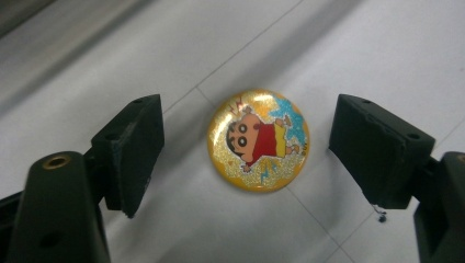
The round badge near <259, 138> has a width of 42 mm.
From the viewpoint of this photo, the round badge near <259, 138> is 98 mm away.
